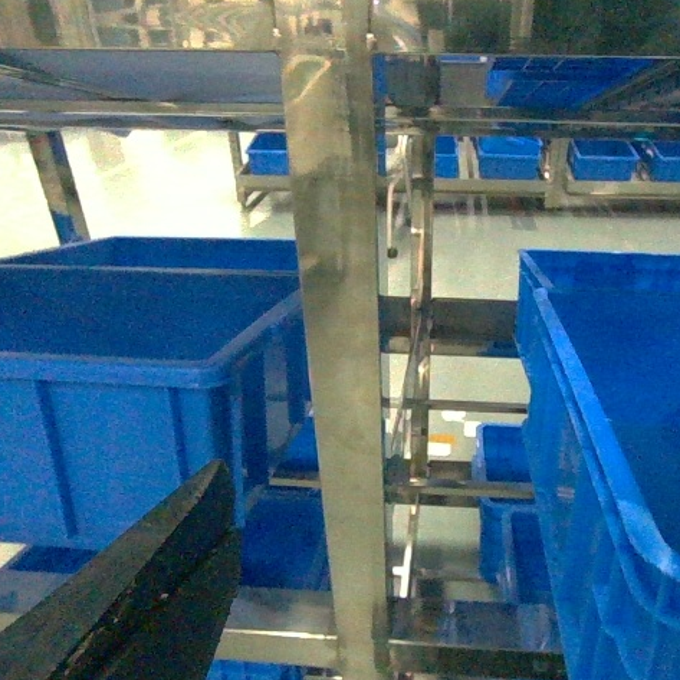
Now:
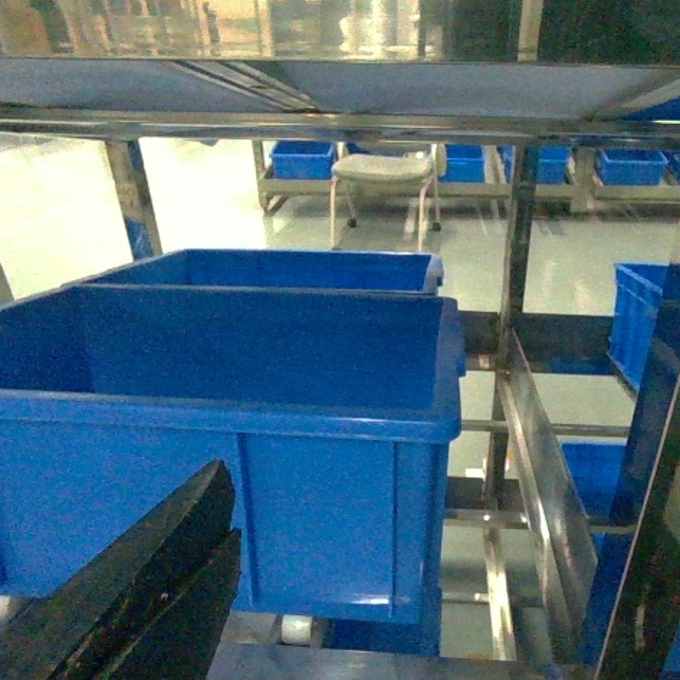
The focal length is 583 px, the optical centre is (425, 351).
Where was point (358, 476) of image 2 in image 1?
[147, 419]
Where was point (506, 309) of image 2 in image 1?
[419, 294]
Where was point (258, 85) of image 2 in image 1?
[18, 74]
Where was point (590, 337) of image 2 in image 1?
[498, 320]
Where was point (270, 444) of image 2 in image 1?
[68, 391]
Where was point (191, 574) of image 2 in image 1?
on the gripper
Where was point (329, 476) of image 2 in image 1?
[123, 419]
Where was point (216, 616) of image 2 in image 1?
on the gripper
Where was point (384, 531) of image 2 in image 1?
[177, 470]
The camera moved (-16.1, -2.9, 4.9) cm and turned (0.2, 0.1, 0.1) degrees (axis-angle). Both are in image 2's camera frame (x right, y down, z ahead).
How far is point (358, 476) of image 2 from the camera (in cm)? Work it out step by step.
In image 1: (147, 419)
Lens distortion: small
Corrected for the turn = (147, 419) rotated by (-0.2, -0.1, -0.1) degrees = (146, 422)
Disparity in x = 146 - 358 = -212 px
Pixels from centre = 146 - 425 = -279 px
Depth = (focal length × move right - pixels from centre × move ahead) / disparity = (583 × (-16.1) - (-279) × 4.9) / (-212) = (-9386.3 - (-1367.1)) / (-212) = -8019.2 / (-212) = 37.8 cm
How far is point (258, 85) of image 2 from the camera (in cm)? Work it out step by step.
In image 1: (18, 74)
Lens distortion: small
Corrected for the turn = (18, 74) rotated by (-0.2, -0.1, -0.1) degrees = (17, 77)
Disparity in x = 17 - 258 = -241 px
Pixels from centre = 17 - 425 = -408 px
Depth = (focal length × move right - pixels from centre × move ahead) / disparity = (583 × (-16.1) - (-408) × 4.9) / (-241) = (-9386.3 - (-1999.2)) / (-241) = -7387.1 / (-241) = 30.7 cm
